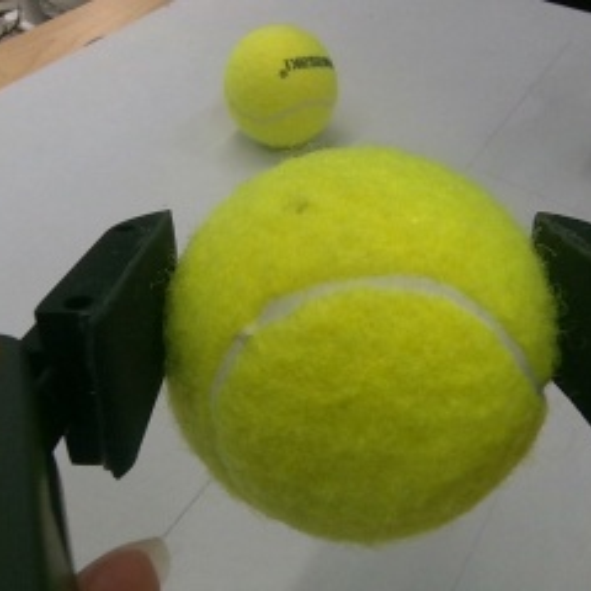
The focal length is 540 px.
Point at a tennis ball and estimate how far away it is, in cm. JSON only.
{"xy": [363, 318], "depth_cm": 7.3}
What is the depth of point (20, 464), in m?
0.056
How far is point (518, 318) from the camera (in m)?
0.082
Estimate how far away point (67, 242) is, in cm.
27.5
